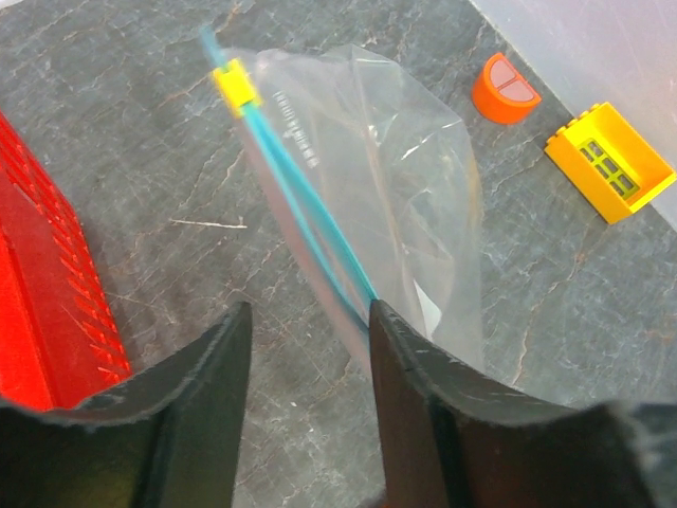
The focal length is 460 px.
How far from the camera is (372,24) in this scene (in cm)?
49.0

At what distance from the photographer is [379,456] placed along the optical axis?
367mm

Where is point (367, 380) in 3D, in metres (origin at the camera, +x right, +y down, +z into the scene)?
(0.023, 0.104, 0.378)

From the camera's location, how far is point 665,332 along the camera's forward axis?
0.428m

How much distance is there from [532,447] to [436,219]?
395 mm

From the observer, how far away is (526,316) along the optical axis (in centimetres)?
41.6

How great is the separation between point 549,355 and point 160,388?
0.399 metres

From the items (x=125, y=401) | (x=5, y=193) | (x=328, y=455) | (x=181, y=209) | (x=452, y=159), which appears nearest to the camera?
(x=125, y=401)

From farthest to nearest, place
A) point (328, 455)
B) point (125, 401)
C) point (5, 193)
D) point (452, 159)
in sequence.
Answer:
point (452, 159) > point (328, 455) > point (5, 193) > point (125, 401)

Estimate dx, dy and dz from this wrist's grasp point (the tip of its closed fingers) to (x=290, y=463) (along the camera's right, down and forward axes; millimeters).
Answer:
(-29, 146, 208)

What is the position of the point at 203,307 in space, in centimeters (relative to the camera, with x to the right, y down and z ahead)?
(-11.5, 4.6, 38.3)

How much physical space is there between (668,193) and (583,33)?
7.20 inches

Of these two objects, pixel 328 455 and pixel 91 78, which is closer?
pixel 328 455

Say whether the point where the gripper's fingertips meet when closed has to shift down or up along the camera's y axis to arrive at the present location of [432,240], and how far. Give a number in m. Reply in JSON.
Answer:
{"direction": "up", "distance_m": 0.031}

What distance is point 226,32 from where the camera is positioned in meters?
0.466

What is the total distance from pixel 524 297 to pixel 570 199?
0.379 feet

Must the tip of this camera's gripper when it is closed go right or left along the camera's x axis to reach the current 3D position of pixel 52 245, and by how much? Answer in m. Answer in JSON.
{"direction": "left", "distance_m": 0.158}

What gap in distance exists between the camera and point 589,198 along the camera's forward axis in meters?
0.453

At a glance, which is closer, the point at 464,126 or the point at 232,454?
the point at 232,454

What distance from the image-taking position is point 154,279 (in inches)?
15.16

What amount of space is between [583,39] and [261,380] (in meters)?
0.462

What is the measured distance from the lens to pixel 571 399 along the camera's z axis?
400 millimetres

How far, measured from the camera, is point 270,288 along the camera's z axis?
395 millimetres

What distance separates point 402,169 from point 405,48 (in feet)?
0.477

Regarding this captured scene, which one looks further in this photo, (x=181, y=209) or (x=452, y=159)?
(x=452, y=159)

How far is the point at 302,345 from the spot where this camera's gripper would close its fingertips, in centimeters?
24.4

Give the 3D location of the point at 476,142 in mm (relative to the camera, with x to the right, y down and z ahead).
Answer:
(137, -111, 462)
